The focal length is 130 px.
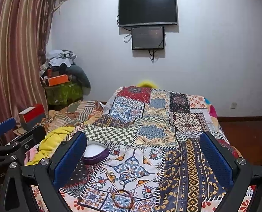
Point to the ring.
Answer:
(111,174)

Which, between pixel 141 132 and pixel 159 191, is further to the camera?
pixel 141 132

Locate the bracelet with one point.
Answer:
[123,199]

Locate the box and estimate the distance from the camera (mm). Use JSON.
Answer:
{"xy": [95, 152], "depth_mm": 444}

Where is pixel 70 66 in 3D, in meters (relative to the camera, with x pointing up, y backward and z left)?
(0.518, -1.637, 0.829)

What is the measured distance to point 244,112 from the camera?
1452mm

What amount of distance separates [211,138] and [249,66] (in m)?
1.949

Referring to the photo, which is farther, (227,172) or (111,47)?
(111,47)

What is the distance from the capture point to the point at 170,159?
1.321 feet

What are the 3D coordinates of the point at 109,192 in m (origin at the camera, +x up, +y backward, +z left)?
(-0.239, -0.308, 0.064)

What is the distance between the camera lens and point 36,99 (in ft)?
5.193

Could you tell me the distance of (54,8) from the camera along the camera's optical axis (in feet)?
5.264

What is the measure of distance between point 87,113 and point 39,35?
65.37 inches

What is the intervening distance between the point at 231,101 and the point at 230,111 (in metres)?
0.154

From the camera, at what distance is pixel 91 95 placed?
6.641ft

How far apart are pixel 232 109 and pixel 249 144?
2.031ft

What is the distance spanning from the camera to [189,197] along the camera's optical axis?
223 millimetres

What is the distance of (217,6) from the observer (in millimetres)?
1035

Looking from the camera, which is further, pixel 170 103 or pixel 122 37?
pixel 122 37

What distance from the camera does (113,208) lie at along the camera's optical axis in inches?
9.97
